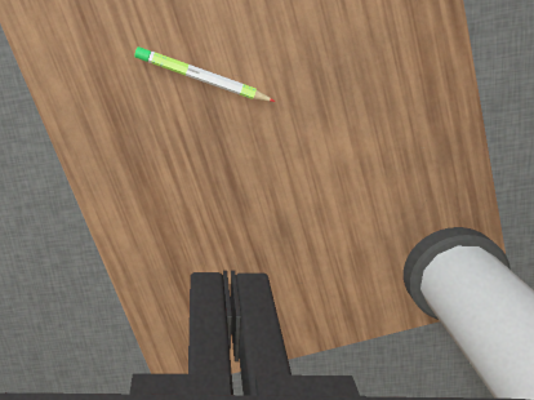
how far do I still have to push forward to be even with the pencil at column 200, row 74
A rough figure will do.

30 centimeters.

